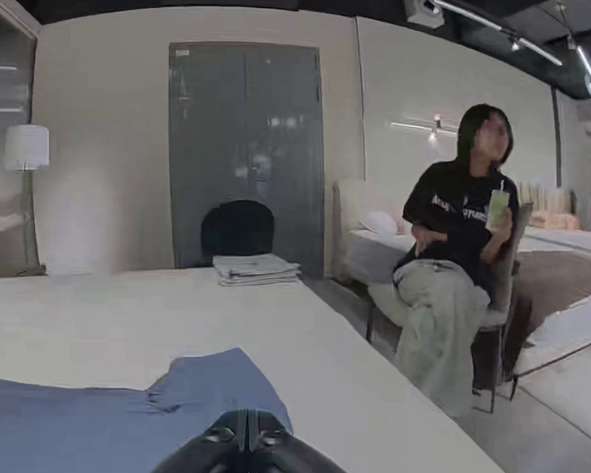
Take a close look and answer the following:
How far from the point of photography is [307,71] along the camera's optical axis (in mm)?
3004

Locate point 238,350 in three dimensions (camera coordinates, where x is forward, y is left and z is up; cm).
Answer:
(64.7, 11.5, -23.6)

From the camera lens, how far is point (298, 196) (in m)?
3.110

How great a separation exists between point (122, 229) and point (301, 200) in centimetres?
167.1

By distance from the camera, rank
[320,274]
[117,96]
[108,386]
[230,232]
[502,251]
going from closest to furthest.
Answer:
[108,386] → [502,251] → [230,232] → [117,96] → [320,274]

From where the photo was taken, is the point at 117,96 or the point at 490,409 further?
the point at 117,96

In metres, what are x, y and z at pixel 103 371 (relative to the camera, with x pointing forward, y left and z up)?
(0.514, 0.360, -0.252)

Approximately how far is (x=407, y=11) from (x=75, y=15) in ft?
11.737

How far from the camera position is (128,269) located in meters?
2.717

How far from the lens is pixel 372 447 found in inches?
14.84

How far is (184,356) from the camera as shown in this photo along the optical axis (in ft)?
2.001

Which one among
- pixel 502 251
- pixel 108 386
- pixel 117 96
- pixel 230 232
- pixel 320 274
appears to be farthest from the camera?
pixel 320 274

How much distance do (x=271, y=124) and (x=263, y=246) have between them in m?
1.449

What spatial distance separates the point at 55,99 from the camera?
2.372 meters

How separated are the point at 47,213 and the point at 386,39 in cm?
386.3

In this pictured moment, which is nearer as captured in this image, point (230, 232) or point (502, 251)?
point (502, 251)

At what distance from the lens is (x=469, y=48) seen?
3455 mm

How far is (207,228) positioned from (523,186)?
4079mm

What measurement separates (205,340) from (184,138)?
2.486 m

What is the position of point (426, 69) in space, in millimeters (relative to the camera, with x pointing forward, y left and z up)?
(3323, -1523, 1904)

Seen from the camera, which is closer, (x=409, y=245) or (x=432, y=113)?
(x=409, y=245)

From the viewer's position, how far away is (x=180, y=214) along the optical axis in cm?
282.6

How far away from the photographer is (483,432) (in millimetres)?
1029
